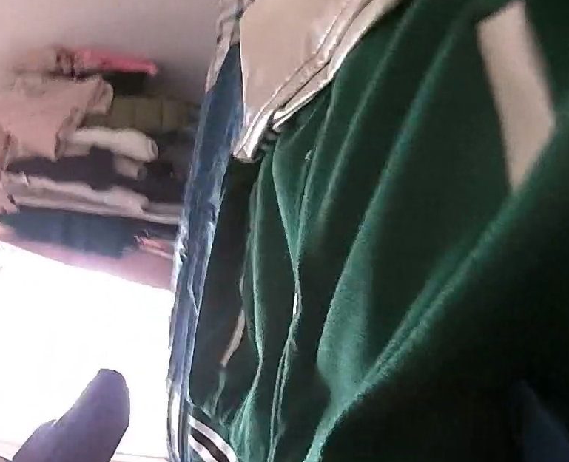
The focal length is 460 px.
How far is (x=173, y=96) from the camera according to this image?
86.42 inches

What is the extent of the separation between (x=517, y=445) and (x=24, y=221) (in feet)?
7.49

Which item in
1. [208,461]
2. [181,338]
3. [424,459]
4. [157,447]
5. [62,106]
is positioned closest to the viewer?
[424,459]

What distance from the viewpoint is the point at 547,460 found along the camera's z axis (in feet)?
0.25

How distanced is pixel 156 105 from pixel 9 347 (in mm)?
1742

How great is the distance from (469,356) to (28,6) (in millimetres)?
2063

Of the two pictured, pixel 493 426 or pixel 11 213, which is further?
pixel 11 213

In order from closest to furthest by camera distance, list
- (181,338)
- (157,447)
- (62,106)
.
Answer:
(181,338)
(62,106)
(157,447)

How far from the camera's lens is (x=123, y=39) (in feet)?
5.84

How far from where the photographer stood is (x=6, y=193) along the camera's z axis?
6.375 ft

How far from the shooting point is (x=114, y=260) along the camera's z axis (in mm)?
2017

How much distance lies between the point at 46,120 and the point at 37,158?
0.727ft

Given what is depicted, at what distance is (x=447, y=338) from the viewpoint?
10.0 cm

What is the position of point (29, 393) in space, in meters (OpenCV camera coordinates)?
(-1.601, 0.997, 2.391)

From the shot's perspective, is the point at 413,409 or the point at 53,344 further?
the point at 53,344

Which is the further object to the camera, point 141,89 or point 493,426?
point 141,89

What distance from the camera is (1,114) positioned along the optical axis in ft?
6.38

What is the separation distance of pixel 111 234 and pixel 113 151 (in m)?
0.40

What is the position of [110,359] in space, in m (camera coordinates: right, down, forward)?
(-0.984, 0.716, 2.369)

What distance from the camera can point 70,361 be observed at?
7.726 feet

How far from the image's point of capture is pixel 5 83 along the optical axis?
6.301 ft

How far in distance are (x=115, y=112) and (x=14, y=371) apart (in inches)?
68.78

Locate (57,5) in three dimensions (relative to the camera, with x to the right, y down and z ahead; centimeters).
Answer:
(-94.5, -91.7, 154.0)
